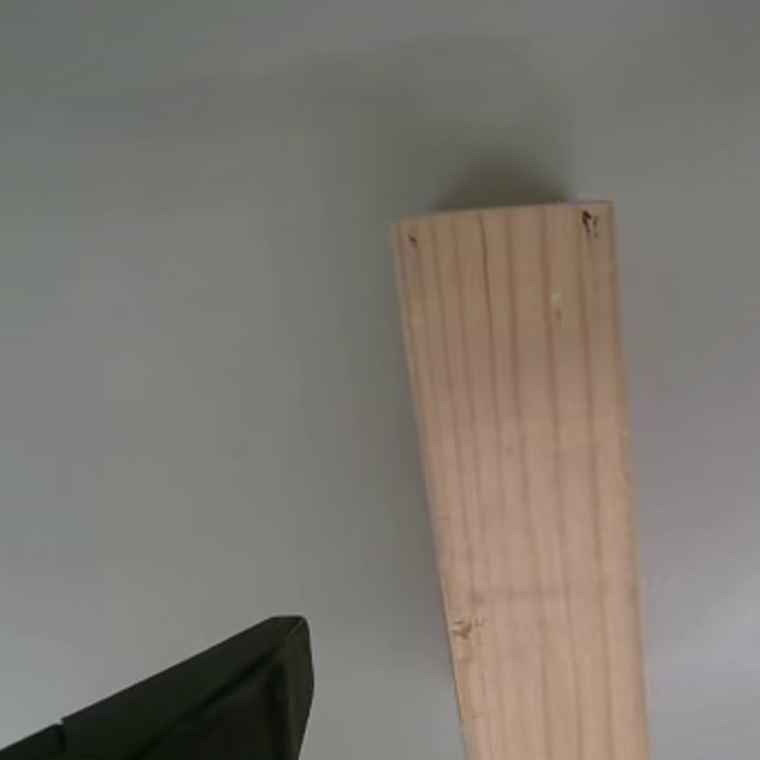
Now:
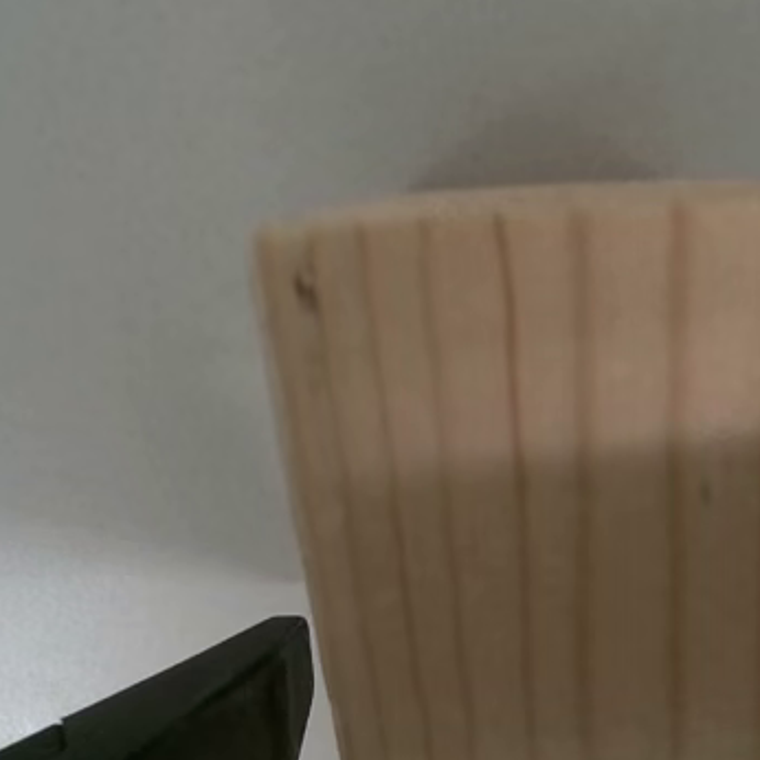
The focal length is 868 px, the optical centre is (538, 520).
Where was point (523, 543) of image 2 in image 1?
[490, 335]
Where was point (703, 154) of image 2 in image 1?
[588, 193]
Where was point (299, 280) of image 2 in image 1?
[411, 235]
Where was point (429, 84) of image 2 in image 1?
[443, 159]
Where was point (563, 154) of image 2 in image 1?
[513, 195]
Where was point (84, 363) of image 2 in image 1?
[252, 311]
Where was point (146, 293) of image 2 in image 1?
[289, 271]
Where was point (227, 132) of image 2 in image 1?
[337, 185]
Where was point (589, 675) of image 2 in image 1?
[518, 392]
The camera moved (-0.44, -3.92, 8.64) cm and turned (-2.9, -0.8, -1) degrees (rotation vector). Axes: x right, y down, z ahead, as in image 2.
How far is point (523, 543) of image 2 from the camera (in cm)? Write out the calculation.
Same point in image 1: (490, 335)
Lens distortion: small
Without the rotation = (490, 335) rotated by (2.9, 0.8, 1) degrees = (505, 288)
Shift in y = 288 - 543 = -255 px
Pixels from centre = 288 - 520 = -232 px
Depth = (focal length * move down - pixels from centre * move ahead) / shift = (868 * (-3.92) - (-232) * 8.64) / (-255) = (-3402.56 - (-2004.48)) / (-255) = -1398.08 / (-255) = 5.5 cm
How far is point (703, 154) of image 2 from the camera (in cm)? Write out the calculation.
Same point in image 1: (588, 193)
Lens distortion: small
Without the rotation = (588, 193) rotated by (2.9, 0.8, 1) degrees = (608, 143)
Shift in x = 608 - 703 = -95 px
Pixels from centre = 608 - 538 = 70 px
Depth = (focal length * move right - pixels from centre * move ahead) / shift = (868 * (-0.44) - 70 * 8.64) / (-95) = (-381.92 - 604.8) / (-95) = -986.72 / (-95) = 10.4 cm
